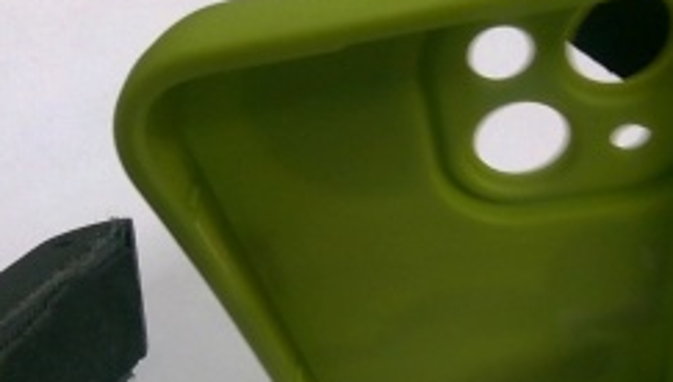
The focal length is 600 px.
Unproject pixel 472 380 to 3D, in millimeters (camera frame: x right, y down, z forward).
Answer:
(28, 39, 119)

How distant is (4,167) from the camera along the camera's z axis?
0.817 feet

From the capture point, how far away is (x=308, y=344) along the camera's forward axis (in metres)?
0.114

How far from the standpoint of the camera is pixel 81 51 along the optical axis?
30.3 cm

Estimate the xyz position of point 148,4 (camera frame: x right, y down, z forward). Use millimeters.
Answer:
(-102, -102, 338)

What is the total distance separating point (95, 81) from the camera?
29.2 centimetres

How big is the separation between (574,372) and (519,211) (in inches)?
1.71

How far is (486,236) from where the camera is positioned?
99mm

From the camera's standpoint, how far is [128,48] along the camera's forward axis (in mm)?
312

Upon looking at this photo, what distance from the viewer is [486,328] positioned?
111 millimetres

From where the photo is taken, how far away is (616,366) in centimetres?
11.5

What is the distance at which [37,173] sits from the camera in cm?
25.1

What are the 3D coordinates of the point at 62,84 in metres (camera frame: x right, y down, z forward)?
(-0.125, -0.049, 0.286)
